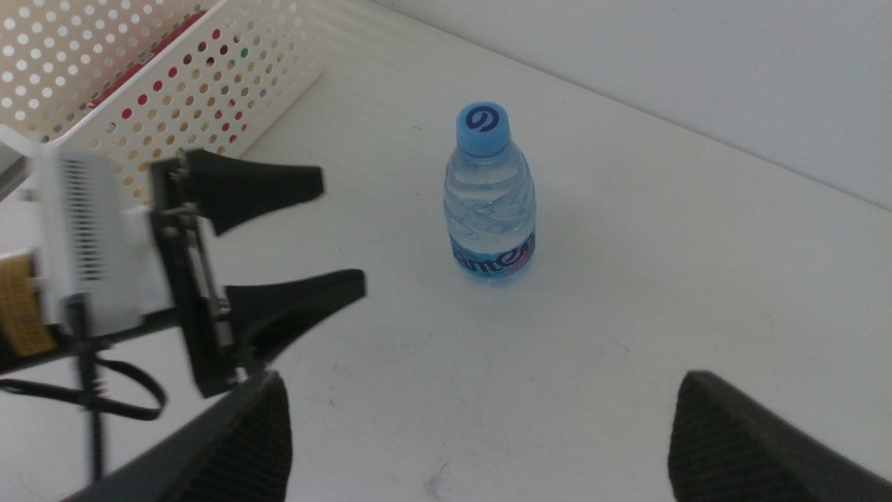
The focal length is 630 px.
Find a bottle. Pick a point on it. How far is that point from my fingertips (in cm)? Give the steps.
Where the fingertips would meet: at (475, 423), depth ≈ 11.9 cm
Bottle: at (491, 202), depth ≈ 40.7 cm
Ahead = object depth - fingertip depth = 40.7 - 11.9 = 28.8 cm
Right of the fingertips ≈ 2.8 cm
Down from the fingertips ≈ -6.5 cm
Distance = √(ahead² + right² + down²) = √(28.8² + 2.8² + (-6.5)²) = 29.7 cm
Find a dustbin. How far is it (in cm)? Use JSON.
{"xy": [211, 63], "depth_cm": 50.4}
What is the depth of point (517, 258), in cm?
47.0
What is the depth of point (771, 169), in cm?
53.5
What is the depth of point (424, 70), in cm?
62.7
